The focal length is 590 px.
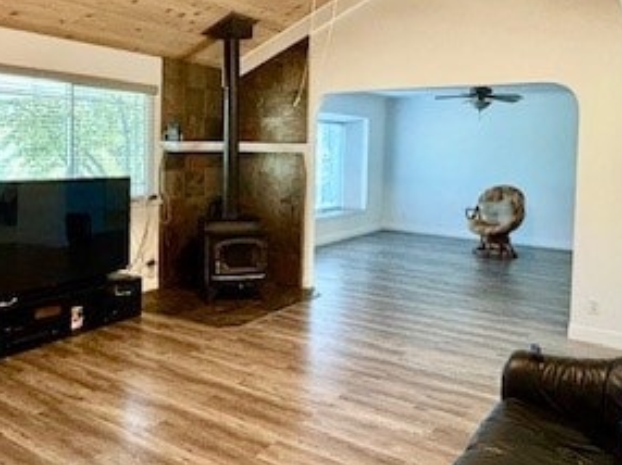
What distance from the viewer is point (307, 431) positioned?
3.14 m

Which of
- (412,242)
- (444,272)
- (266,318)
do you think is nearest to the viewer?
(266,318)

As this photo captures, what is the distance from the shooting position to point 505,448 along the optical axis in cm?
215

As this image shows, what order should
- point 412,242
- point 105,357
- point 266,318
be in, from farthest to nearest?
1. point 412,242
2. point 266,318
3. point 105,357

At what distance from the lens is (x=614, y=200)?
4299mm

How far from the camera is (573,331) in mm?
4587

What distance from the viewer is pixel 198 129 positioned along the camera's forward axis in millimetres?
5955

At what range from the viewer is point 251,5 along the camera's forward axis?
4.80 meters

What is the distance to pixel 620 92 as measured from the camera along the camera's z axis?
4160 millimetres

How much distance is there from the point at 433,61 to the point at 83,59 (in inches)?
116

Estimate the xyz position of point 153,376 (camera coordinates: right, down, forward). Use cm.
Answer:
(-98, 87, 375)

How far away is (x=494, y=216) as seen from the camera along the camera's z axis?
7.91 metres

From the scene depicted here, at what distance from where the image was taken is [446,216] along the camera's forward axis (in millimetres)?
9403

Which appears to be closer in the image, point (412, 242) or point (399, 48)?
point (399, 48)

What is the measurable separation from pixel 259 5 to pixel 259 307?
263cm

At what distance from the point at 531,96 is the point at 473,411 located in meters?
6.21

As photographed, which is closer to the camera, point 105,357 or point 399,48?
point 105,357

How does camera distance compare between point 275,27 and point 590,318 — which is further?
point 275,27

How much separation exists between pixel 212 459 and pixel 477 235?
6.78 meters

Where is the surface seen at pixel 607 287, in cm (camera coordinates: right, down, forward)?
(218, 38, 441)

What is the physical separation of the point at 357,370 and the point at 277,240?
2.38 metres

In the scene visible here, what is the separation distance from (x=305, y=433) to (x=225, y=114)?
3.19 m

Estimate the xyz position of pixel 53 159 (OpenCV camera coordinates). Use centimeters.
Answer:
(-211, -62, 472)
